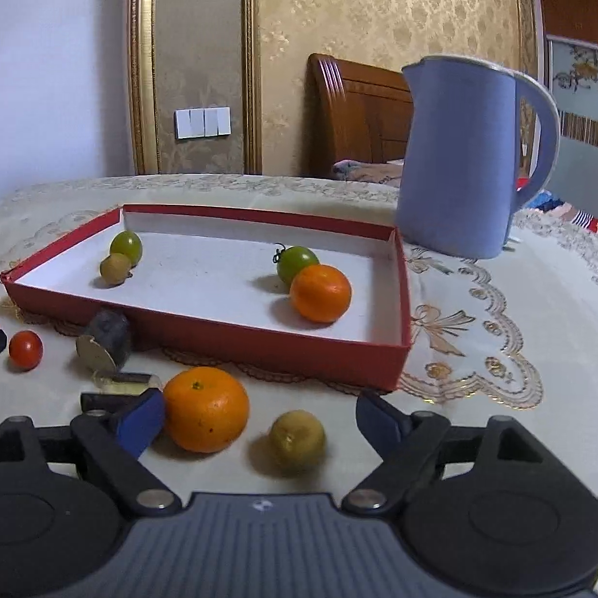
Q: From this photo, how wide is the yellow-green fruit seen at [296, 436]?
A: Roughly 25 millimeters.
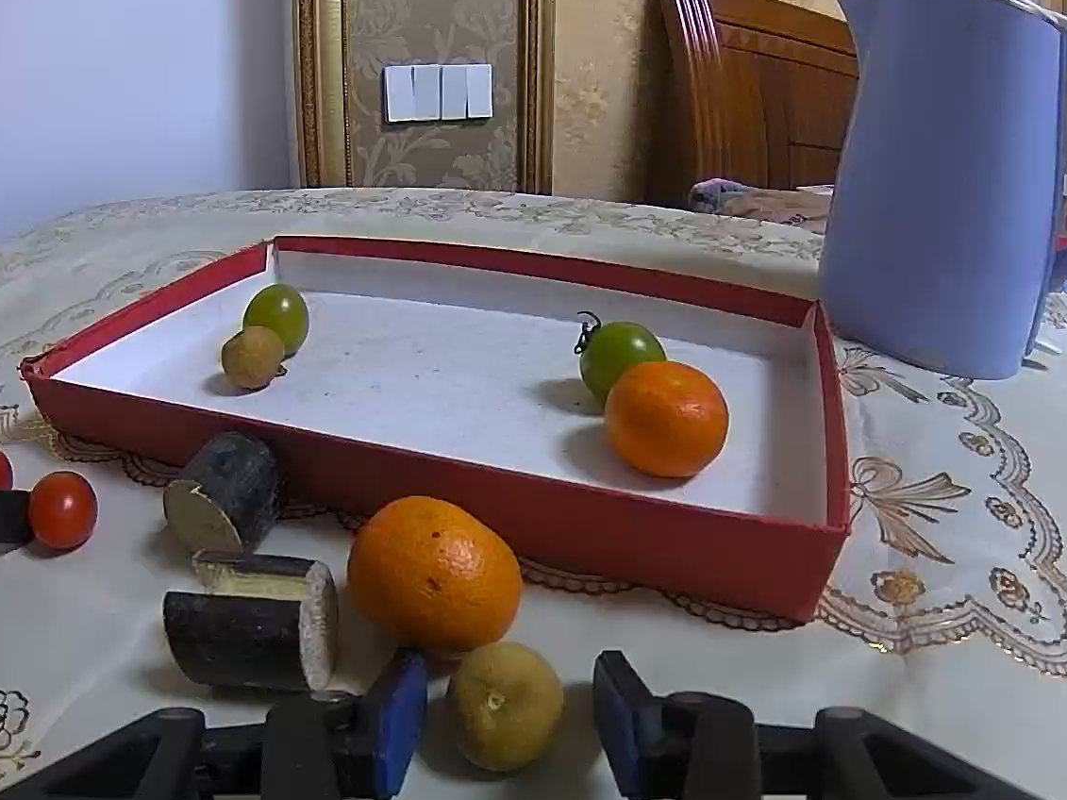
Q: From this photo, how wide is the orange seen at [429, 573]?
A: Roughly 41 millimeters.
